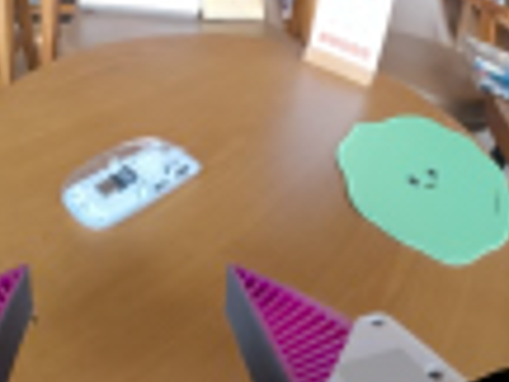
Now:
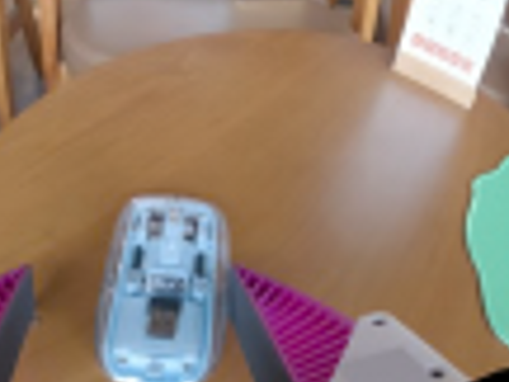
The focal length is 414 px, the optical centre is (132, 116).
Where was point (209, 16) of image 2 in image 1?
[177, 34]
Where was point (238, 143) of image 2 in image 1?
[168, 92]
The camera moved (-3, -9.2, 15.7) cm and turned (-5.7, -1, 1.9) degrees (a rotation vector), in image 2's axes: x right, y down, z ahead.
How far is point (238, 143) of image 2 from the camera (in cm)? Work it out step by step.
Match in image 1: (168, 92)
Lens distortion: small
Without the rotation = (168, 92) rotated by (5.7, 1, -1.9) degrees = (174, 49)
Shift in y = 49 - 143 = -94 px
Pixels from centre = 49 - 116 = -67 px
Depth = (focal length · move down - pixels from centre · move ahead) / shift = (414 · (-9.2) - (-67) · 15.7) / (-94) = (-3808.8 - (-1051.9)) / (-94) = -2756.9 / (-94) = 29.3 cm
